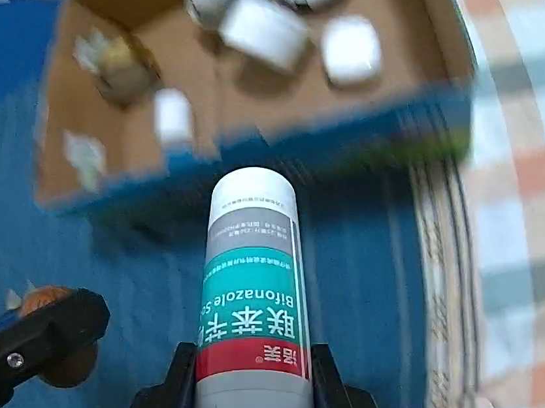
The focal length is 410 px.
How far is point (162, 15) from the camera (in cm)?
34.8
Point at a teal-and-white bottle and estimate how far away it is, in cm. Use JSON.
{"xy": [253, 304], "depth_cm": 10.9}
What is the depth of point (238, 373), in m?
0.10
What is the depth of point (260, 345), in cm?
10.2
